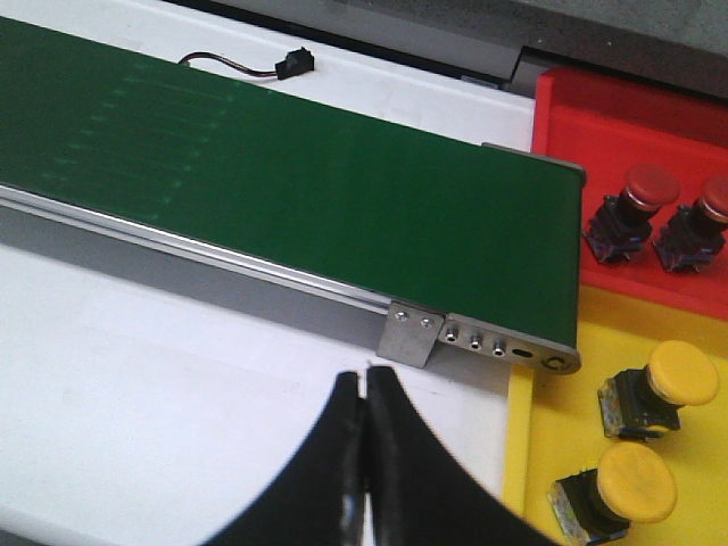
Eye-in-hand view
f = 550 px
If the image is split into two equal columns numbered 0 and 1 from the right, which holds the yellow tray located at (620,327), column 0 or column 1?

column 0

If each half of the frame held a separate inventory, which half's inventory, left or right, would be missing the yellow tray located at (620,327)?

left

